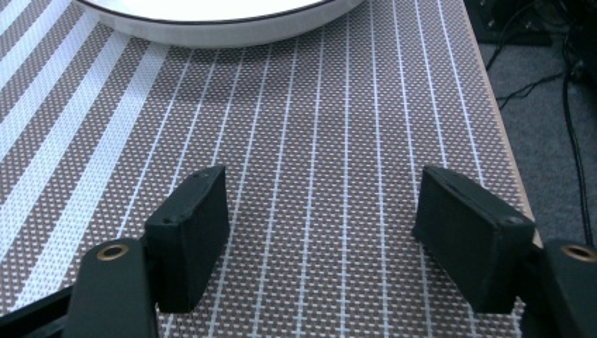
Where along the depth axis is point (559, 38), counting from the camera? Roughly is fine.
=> In camera coordinates, point (559, 38) has a depth of 117 centimeters.
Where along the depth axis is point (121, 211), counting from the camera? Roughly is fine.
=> In camera coordinates, point (121, 211) has a depth of 11 centimeters.
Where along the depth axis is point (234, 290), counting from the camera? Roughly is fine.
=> In camera coordinates, point (234, 290) has a depth of 9 centimeters.
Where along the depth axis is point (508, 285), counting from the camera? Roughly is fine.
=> In camera coordinates, point (508, 285) has a depth of 6 centimeters.
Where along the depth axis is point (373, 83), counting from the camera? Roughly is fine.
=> In camera coordinates, point (373, 83) has a depth of 14 centimeters.
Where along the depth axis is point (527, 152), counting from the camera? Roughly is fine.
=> In camera coordinates, point (527, 152) has a depth of 92 centimeters.
